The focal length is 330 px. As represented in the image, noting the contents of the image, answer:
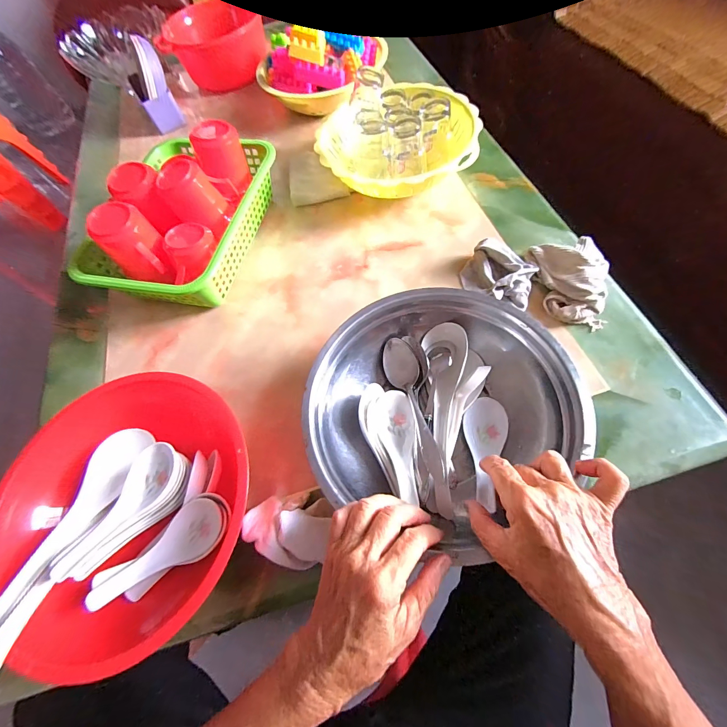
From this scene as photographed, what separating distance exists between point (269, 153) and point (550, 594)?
606 mm

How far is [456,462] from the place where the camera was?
1.157ft

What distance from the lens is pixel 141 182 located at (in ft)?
1.429

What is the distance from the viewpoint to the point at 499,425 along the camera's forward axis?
14.03 inches

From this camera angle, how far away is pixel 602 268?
0.400 meters

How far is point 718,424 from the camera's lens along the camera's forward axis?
13.40 inches

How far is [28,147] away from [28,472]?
1.896 meters

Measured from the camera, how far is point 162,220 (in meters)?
0.444

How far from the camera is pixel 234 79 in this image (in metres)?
0.768

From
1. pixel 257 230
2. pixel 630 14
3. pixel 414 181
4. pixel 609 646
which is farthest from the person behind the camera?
pixel 630 14

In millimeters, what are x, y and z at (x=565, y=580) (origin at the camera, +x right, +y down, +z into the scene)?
(125, 135, 204)

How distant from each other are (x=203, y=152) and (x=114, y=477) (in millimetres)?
429

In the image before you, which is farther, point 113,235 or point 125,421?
point 113,235

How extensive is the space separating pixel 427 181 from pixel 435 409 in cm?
33.7

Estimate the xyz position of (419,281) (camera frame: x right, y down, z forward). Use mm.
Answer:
(79, -115, 465)

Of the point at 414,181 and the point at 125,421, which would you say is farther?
the point at 414,181

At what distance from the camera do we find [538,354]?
1.103 feet

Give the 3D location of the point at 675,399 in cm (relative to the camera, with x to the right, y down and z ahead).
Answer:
(33.7, 3.9, 35.6)

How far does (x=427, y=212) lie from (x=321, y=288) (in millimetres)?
208

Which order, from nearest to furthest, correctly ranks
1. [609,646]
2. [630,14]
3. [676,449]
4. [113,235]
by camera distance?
[609,646] → [676,449] → [113,235] → [630,14]

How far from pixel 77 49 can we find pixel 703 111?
1.324m

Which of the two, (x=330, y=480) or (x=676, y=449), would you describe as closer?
(x=330, y=480)

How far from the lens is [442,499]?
0.315 metres
